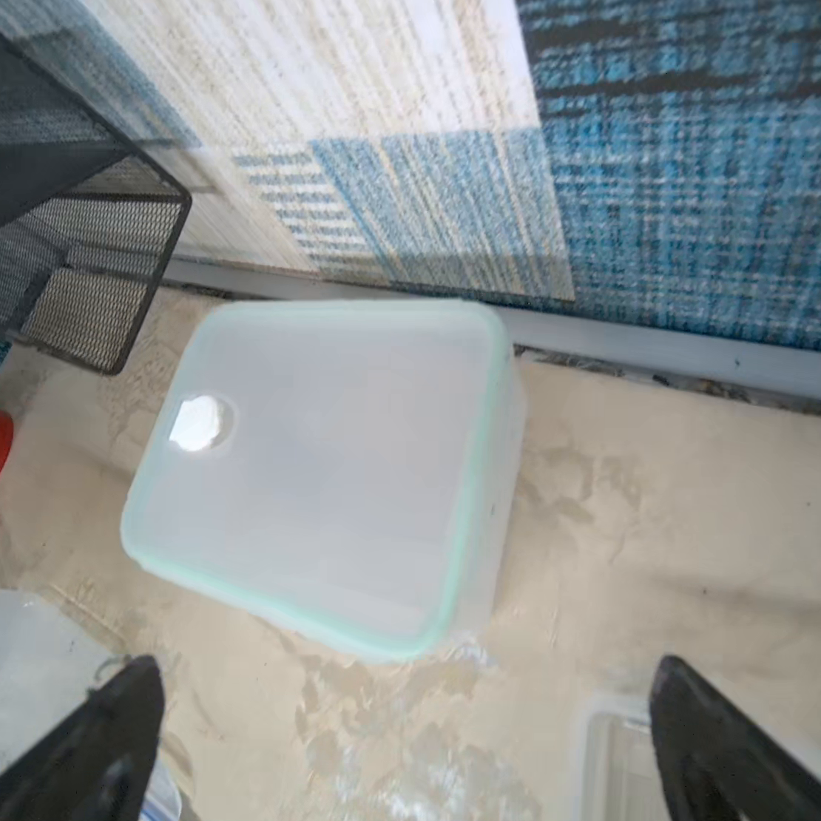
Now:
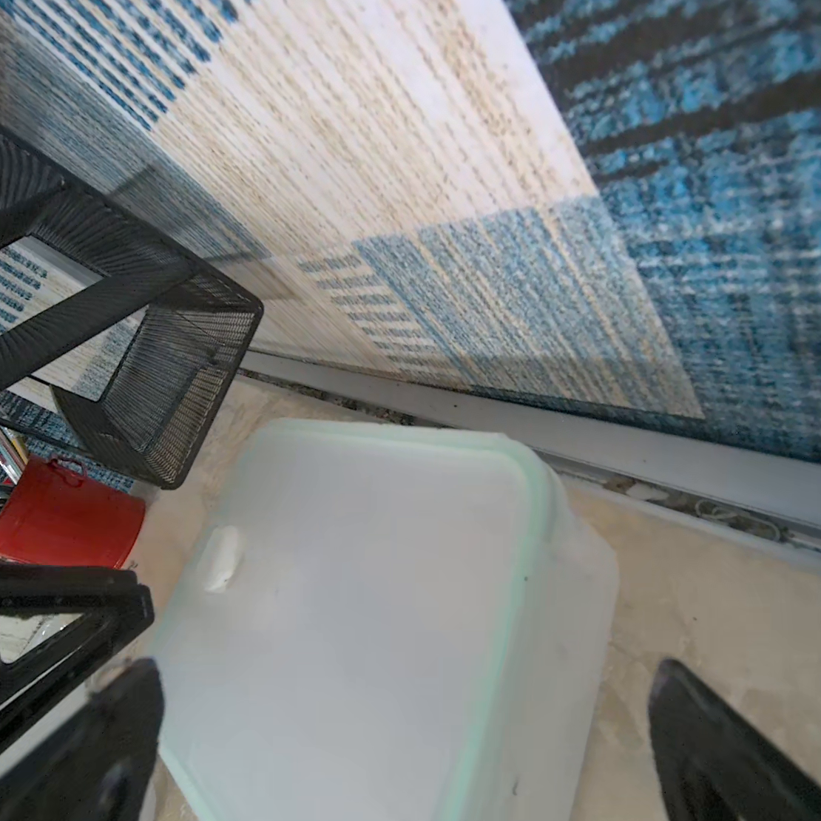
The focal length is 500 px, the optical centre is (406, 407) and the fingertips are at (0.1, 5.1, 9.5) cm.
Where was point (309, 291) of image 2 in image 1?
[236, 186]
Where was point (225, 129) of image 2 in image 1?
[199, 14]
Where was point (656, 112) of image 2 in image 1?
[591, 77]
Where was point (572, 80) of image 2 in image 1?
[542, 45]
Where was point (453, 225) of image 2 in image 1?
[418, 136]
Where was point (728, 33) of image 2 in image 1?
[641, 39]
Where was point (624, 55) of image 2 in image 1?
[580, 36]
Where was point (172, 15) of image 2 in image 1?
out of view
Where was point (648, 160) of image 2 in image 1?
[578, 107]
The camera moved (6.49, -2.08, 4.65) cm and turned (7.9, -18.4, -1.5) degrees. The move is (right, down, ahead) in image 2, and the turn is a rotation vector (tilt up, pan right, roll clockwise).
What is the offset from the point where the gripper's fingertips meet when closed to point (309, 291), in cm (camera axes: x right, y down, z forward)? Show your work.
Match in image 1: (236, 186)
Lens distortion: small
Without the rotation = (236, 186) rotated by (-7.9, 18.4, 1.5) degrees = (411, 271)
Parallax in x = 411 - 309 = 102 px
Pixels from centre = 411 - 406 = 5 px
Depth = (focal length * move right - pixels from centre * move ahead) / parallax = (500 * 6.49 - 5 * 4.65) / 102 = (3245 - 23.25) / 102 = 3221.75 / 102 = 31.6 cm
Right of the camera ~ -6.1 cm
Down from the camera ~ -6.8 cm
Offset = (right, down, depth) - fingertips = (-6.1, -6.8, 31.6) - (0.1, 5.1, 9.5) = (-6.2, -11.9, 22.1) cm
Between the fingers? no
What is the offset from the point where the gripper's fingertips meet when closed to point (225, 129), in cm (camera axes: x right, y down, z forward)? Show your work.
Match in image 1: (199, 14)
Lens distortion: small
Without the rotation = (199, 14) rotated by (-7.9, 18.4, 1.5) degrees = (388, 134)
Parallax in x = 388 - 225 = 163 px
Pixels from centre = 388 - 406 = -18 px
Depth = (focal length * move right - pixels from centre * move ahead) / parallax = (500 * 6.49 - (-18) * 4.65) / 163 = (3245 - (-83.7)) / 163 = 3328.7 / 163 = 20.4 cm
Right of the camera ~ -7.4 cm
Down from the camera ~ -10.6 cm
Offset = (right, down, depth) - fingertips = (-7.4, -10.6, 20.4) - (0.1, 5.1, 9.5) = (-7.5, -15.7, 10.9) cm
Between the fingers? no
